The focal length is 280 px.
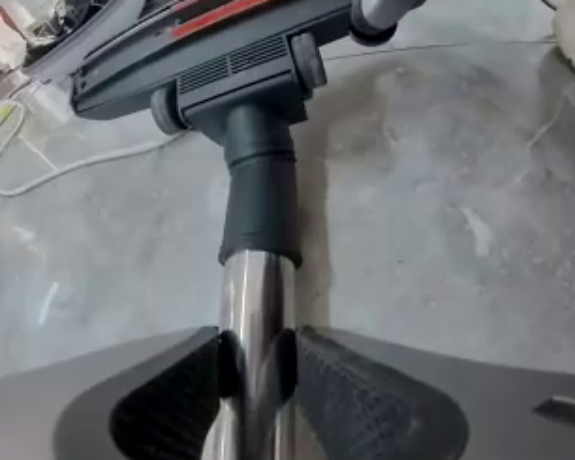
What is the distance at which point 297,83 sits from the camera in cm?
12.6

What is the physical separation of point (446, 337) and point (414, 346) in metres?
0.016

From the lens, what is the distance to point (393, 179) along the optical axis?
16.8 cm

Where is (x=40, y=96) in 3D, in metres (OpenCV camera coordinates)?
(-0.583, -0.302, 0.476)

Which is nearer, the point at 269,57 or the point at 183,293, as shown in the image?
the point at 269,57

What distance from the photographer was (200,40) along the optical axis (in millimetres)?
132

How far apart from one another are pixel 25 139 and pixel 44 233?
31.3 centimetres

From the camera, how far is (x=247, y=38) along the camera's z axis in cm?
12.6

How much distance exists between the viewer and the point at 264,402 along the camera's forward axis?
0.103m

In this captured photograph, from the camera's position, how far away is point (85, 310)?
0.173 metres

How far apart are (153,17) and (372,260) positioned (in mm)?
201

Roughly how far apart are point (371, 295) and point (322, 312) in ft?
0.084

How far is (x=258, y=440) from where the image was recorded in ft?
0.318

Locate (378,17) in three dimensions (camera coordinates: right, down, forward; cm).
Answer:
(4.4, -9.3, 10.4)

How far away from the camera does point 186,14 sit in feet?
0.441

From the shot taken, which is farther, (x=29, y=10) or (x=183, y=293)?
(x=29, y=10)

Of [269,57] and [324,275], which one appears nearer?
[269,57]

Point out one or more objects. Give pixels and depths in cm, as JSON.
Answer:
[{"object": "wand", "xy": [258, 306], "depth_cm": 11.5}, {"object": "tube", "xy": [252, 353], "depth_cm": 10.9}]
